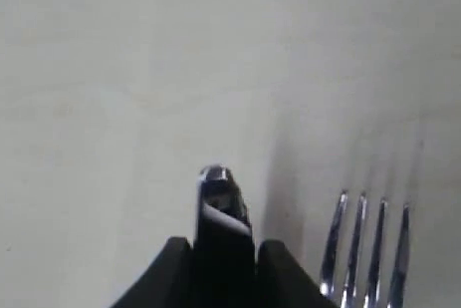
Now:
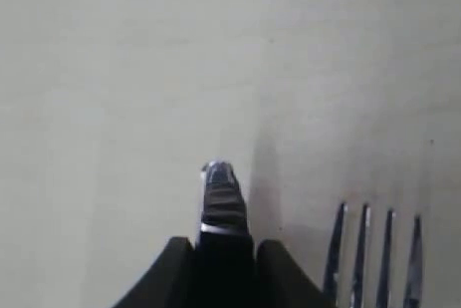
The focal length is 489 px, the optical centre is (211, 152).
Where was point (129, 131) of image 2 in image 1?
[158, 124]
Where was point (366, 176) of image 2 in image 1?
[365, 172]
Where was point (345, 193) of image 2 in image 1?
[344, 187]
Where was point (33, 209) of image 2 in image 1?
[69, 190]
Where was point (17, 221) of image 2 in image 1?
[54, 200]
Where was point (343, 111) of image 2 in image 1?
[346, 115]
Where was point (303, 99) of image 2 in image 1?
[312, 103]
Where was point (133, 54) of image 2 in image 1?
[164, 57]
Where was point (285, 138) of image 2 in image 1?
[295, 136]
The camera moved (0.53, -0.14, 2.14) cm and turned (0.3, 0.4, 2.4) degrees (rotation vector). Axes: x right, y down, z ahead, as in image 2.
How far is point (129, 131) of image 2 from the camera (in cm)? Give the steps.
Same point in image 1: (158, 124)
Lens distortion: small
With the camera's turn undone = (158, 124) rotated by (-0.3, -0.4, -2.4) degrees = (153, 129)
Shift in x = 153 − 129 = 24 px
Pixels from centre = 153 − 211 = -58 px
Depth = (focal length × move right − pixels from centre × move ahead) ÷ shift = (489 × 0.53 − (-58) × 2.14) ÷ 24 = (259.17 − (-124.12)) ÷ 24 = 383.29 ÷ 24 = 16.0 cm
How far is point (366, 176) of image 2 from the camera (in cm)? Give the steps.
Same point in image 1: (365, 172)
Lens distortion: small
With the camera's turn undone = (365, 172) rotated by (-0.3, -0.4, -2.4) degrees = (362, 168)
Shift in y = 168 − 176 = -8 px, too small to triangulate
Estimated depth ≈ 13.7 cm
